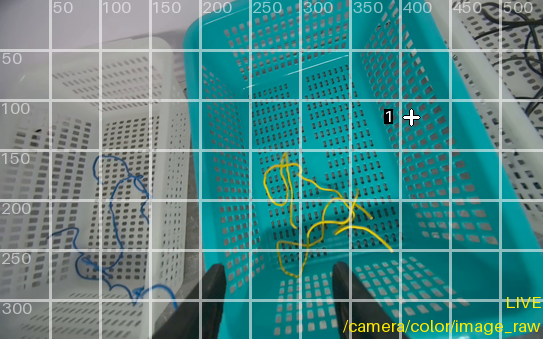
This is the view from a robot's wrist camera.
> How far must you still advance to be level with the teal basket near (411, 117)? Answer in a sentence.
For the fingertips to be even with the teal basket near (411, 117), the arm must advance 0.151 metres.
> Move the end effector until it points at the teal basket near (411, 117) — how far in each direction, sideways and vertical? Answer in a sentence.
In the wrist camera view, aligning the jaws with the teal basket near (411, 117) takes a move of 0.155 metres to the right and 0.038 metres up.
